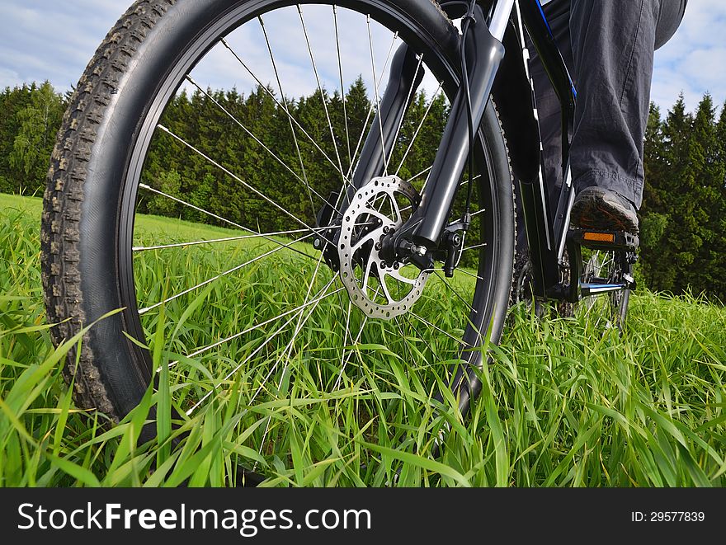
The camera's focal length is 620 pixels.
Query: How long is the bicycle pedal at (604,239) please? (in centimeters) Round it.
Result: 10
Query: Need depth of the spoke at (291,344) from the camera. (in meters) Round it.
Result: 0.70
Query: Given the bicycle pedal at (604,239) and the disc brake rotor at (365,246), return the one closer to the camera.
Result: disc brake rotor
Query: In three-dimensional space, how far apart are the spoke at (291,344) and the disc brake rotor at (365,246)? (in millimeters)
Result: 142
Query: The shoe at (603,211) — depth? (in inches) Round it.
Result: 33
